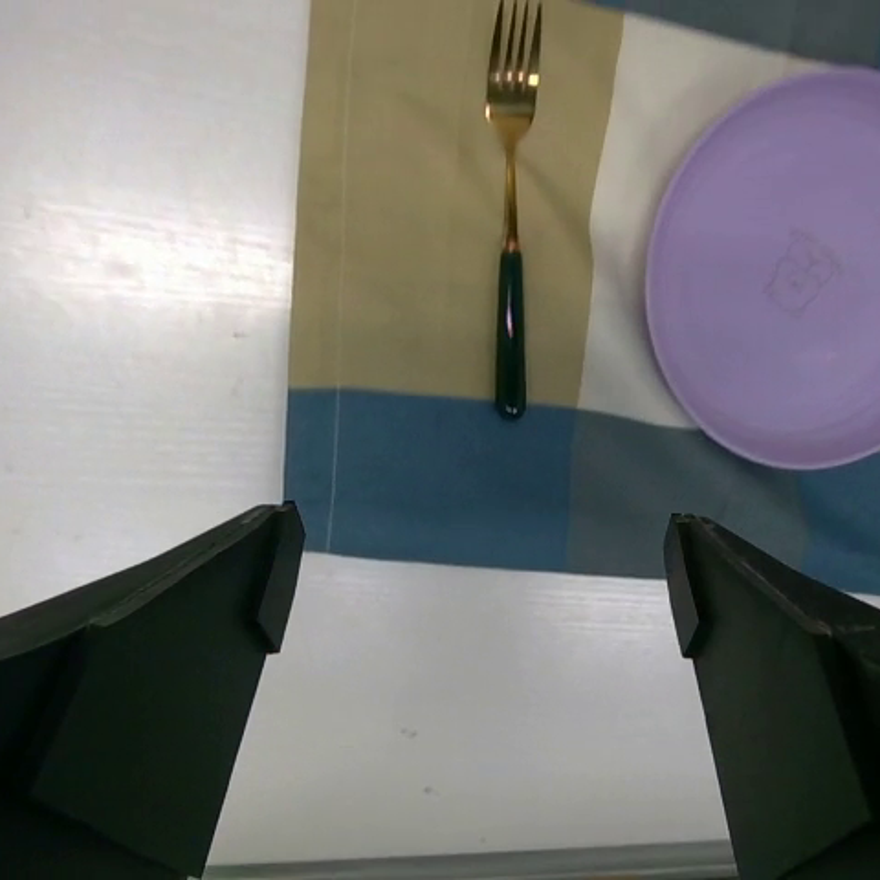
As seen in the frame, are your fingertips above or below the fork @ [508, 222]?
below
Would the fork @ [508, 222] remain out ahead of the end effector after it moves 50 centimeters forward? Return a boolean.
false
